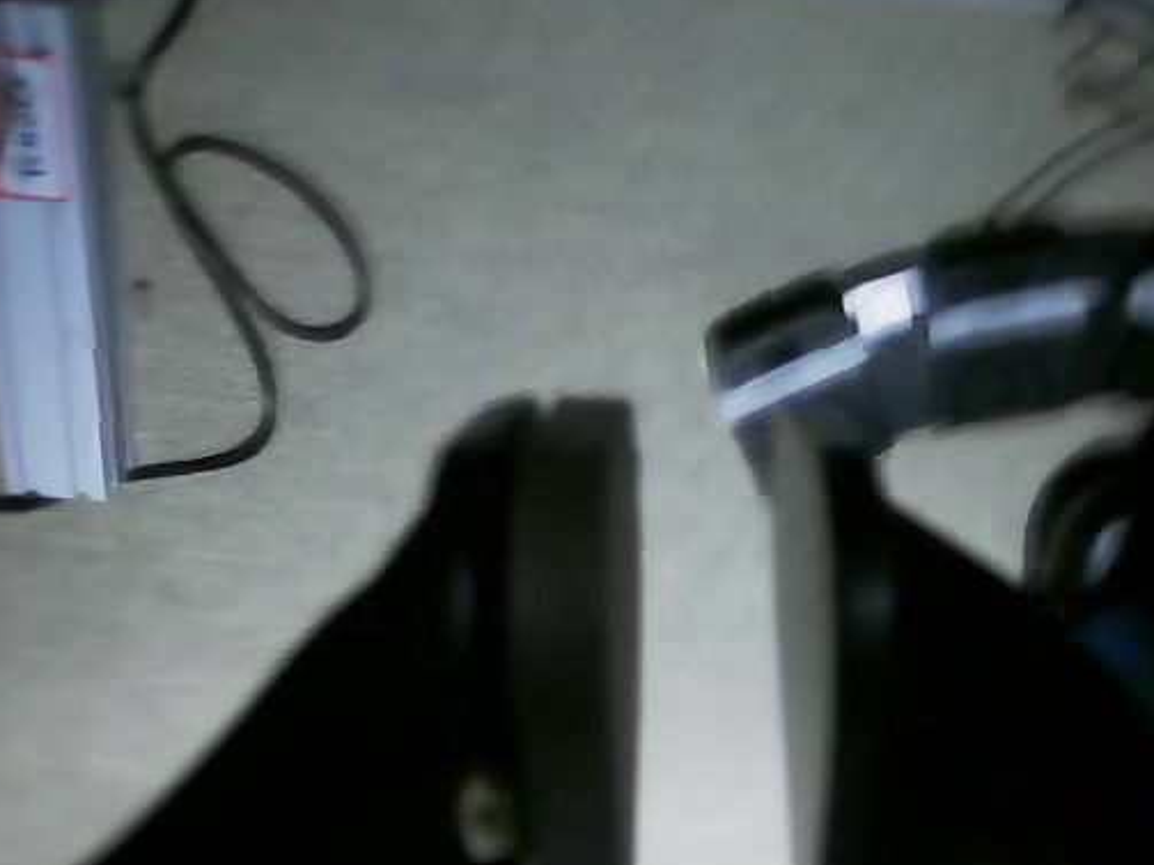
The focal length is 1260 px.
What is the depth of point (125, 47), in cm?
72.1
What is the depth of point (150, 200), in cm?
76.9
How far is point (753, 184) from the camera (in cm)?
78.2
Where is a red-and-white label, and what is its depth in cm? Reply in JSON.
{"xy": [10, 90], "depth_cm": 67.7}
